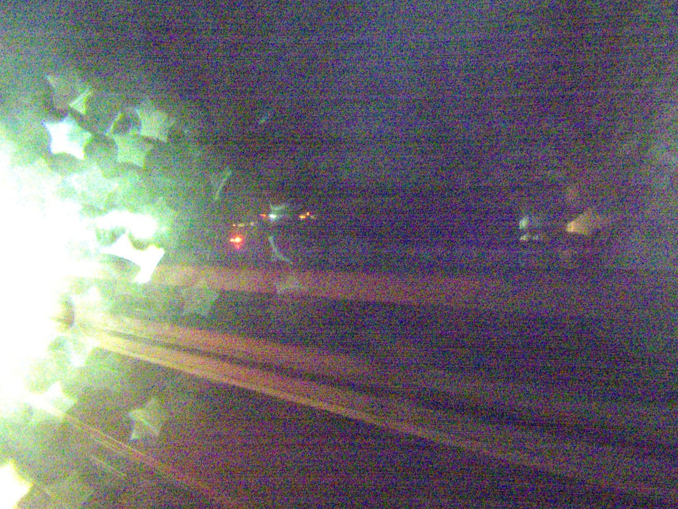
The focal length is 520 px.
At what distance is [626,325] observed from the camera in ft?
7.45

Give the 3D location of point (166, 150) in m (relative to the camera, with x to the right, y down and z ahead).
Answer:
(-5.64, -3.30, 16.45)

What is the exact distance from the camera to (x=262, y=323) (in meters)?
15.9

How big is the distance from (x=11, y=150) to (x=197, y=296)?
130ft

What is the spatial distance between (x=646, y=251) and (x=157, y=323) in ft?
53.4

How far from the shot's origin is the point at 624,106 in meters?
18.8

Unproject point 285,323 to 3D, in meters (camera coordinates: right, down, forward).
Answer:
(-1.88, 2.29, 17.79)

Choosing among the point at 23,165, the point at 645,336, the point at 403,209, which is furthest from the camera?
the point at 23,165

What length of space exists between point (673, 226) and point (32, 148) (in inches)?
1534

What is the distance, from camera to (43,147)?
119ft

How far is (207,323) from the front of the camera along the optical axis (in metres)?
14.5

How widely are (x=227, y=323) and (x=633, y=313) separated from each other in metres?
13.6

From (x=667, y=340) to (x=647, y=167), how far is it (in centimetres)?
1944

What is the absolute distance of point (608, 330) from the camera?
7.65 ft

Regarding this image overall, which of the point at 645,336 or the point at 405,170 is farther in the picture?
the point at 405,170

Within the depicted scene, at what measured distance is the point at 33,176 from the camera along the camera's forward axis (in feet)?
124

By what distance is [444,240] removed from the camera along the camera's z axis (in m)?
21.7

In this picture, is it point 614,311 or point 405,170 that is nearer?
point 614,311

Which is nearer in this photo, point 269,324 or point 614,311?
point 614,311

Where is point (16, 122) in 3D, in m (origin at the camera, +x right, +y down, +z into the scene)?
(-19.31, -7.68, 29.65)

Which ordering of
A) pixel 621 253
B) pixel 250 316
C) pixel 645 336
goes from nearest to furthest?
pixel 645 336
pixel 250 316
pixel 621 253

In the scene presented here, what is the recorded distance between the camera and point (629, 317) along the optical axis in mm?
2281

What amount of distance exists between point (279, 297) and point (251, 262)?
6887cm
